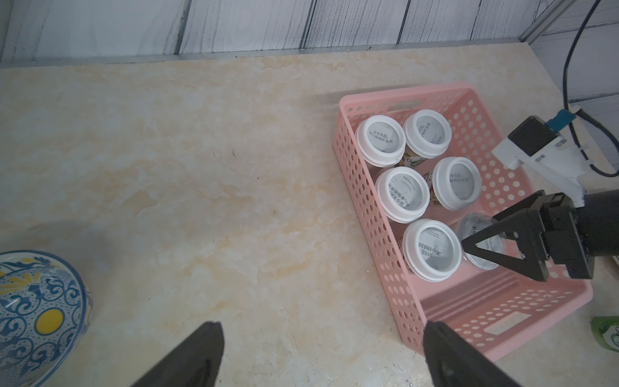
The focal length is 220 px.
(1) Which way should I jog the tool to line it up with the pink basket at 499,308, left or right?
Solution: right
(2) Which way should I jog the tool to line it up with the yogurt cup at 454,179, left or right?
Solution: right
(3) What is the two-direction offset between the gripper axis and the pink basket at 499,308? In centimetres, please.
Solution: right 25.9 cm, down 17.4 cm
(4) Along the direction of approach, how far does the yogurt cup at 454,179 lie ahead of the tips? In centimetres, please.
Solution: 21.5 cm
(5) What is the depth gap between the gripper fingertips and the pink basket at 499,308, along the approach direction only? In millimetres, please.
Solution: 146 mm
